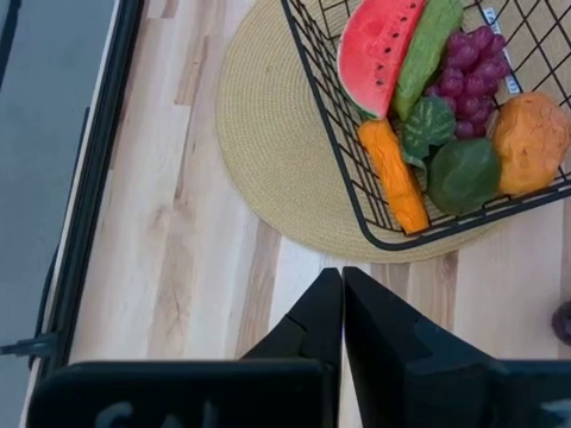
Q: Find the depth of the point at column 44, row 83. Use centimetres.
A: ~167.9 cm
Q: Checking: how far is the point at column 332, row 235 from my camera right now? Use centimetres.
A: ~38.8 cm
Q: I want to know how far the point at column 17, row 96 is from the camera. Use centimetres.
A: ~170.7 cm
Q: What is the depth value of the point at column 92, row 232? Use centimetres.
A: ~45.9 cm
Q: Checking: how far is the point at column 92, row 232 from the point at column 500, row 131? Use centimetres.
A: ~44.1 cm
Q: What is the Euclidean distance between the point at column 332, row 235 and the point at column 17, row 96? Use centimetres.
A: ~186.2 cm
